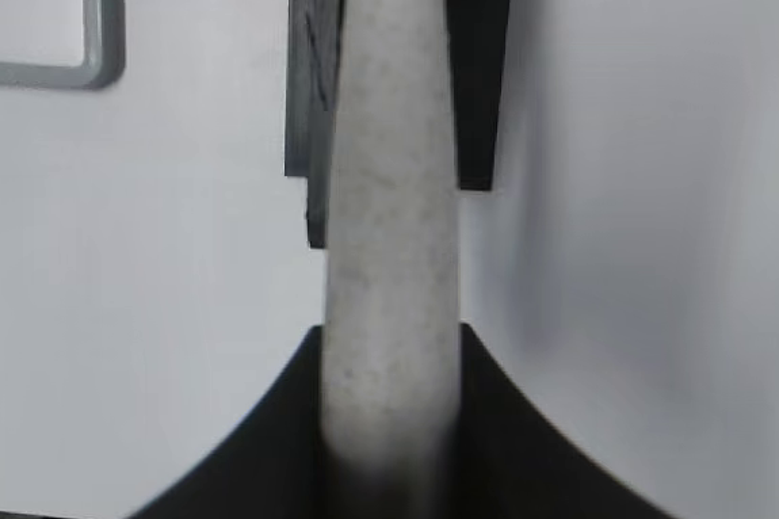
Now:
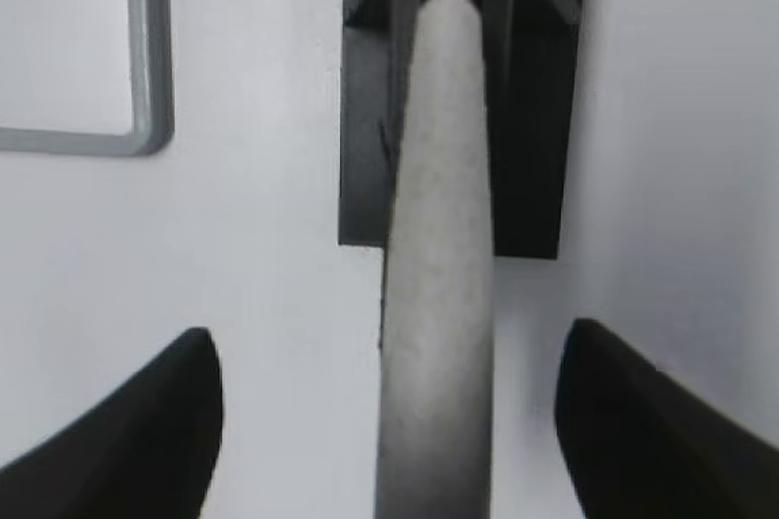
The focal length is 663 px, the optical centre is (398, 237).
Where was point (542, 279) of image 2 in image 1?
[478, 211]
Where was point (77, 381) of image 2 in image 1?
[30, 314]
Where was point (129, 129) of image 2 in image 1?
[81, 62]
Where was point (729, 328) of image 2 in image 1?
[647, 255]
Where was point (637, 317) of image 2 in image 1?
[564, 246]
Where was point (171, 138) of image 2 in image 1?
[122, 74]
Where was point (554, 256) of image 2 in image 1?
[490, 188]
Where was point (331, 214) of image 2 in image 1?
[279, 149]
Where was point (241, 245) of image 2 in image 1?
[192, 179]
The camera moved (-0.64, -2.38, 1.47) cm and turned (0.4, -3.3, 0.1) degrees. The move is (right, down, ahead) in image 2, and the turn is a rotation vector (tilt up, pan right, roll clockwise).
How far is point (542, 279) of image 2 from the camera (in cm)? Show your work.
Same point in image 1: (478, 211)
Lens distortion: small
Corrected for the turn = (478, 211) rotated by (-0.4, 3.3, -0.1) degrees = (517, 215)
Shift in y = 215 - 279 = -64 px
Pixels from centre = 215 - 237 = -22 px
Depth = (focal length * move down - pixels from centre * move ahead) / shift = (663 * (-2.38) - (-22) * 1.47) / (-64) = (-1577.94 - (-32.34)) / (-64) = -1545.6 / (-64) = 24.1 cm
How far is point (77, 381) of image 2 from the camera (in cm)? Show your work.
Same point in image 1: (30, 314)
Lens distortion: small
Corrected for the turn = (30, 314) rotated by (-0.4, 3.3, -0.1) degrees = (78, 317)
Shift in y = 317 - 381 = -64 px
Pixels from centre = 317 - 237 = 80 px
Depth = (focal length * move down - pixels from centre * move ahead) / shift = (663 * (-2.38) - 80 * 1.47) / (-64) = (-1577.94 - 117.6) / (-64) = -1695.54 / (-64) = 26.5 cm
